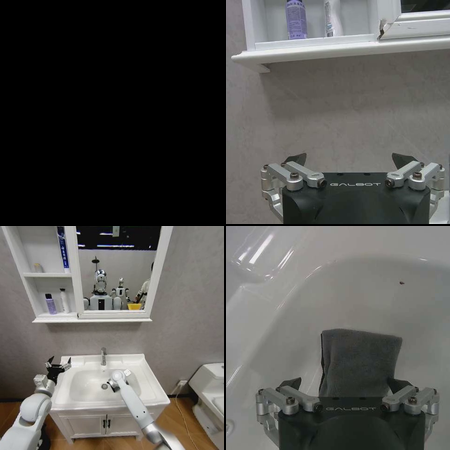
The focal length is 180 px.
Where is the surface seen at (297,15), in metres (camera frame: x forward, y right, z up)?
(0.408, -0.089, 0.214)

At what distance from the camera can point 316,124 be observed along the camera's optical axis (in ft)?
1.627

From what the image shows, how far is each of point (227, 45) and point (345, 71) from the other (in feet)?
1.048

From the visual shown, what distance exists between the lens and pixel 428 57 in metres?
0.497

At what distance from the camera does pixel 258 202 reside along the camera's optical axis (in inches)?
19.66

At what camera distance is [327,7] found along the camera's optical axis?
439mm

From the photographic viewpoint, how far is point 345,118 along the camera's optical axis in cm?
49.7

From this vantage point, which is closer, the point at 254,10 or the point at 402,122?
the point at 254,10

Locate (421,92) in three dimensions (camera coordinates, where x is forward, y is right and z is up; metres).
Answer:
(0.499, 0.230, 0.053)

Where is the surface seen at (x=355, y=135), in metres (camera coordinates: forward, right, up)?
(0.499, 0.048, -0.064)

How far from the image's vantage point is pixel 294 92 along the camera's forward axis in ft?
1.617

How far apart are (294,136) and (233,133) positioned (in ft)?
0.536

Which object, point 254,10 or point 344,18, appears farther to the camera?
point 344,18

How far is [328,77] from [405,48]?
0.204 m

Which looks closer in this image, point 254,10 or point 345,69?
point 254,10

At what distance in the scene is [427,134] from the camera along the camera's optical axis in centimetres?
50.3

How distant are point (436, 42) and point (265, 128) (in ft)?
1.505

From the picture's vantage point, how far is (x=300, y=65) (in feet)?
1.612

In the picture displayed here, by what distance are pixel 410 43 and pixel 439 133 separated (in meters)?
0.274

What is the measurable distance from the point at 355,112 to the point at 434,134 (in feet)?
0.747

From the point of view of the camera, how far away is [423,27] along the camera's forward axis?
377 millimetres
